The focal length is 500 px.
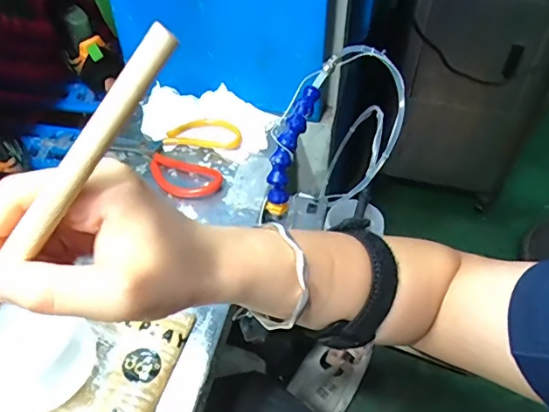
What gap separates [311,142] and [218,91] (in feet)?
0.52

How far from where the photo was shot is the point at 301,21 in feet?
2.01

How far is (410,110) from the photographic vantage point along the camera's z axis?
156.3 centimetres

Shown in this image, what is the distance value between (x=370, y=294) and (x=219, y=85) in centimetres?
48.8

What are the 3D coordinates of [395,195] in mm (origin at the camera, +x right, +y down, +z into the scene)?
(428, -39, 1767)

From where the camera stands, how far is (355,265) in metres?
0.30

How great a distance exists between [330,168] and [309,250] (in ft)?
1.75

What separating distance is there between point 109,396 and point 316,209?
0.35 meters

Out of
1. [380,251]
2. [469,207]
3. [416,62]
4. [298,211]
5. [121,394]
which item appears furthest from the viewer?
[469,207]

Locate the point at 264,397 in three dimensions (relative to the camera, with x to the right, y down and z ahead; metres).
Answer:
(-0.012, 0.224, 0.583)

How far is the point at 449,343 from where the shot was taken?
1.065 feet

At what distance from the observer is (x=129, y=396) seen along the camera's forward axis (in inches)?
16.81

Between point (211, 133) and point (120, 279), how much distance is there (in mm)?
483

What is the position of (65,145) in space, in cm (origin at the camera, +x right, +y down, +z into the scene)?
(-30.1, -8.7, 72.0)

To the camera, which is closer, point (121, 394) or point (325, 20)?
point (121, 394)

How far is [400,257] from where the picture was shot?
31.5cm

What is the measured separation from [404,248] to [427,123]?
1.35 metres

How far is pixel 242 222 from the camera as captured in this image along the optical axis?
58.5 centimetres

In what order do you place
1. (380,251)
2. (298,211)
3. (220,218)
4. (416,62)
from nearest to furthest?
(380,251) < (220,218) < (298,211) < (416,62)

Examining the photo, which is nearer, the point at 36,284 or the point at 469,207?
the point at 36,284

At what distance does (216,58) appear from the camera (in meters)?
0.68

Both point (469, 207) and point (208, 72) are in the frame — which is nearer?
point (208, 72)

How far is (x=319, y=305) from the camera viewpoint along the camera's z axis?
0.28 m
